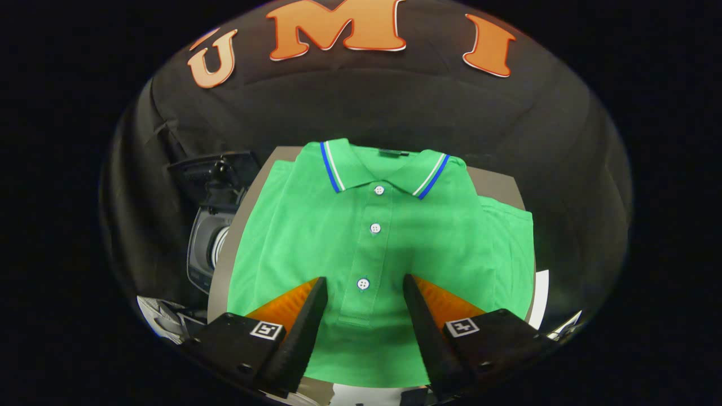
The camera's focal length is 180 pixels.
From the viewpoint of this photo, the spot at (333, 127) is 582 millimetres away.
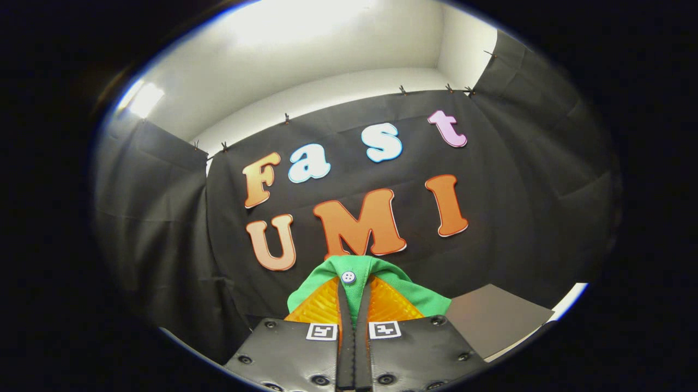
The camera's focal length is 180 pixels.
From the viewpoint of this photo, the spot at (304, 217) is 819 millimetres away.
